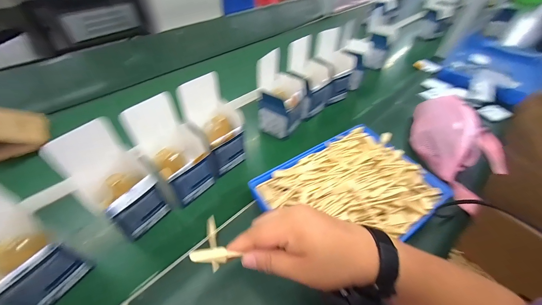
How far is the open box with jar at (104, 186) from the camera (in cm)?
36.5
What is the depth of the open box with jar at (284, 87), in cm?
55.3
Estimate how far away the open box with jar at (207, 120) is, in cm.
46.3
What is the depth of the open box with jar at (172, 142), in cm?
41.2
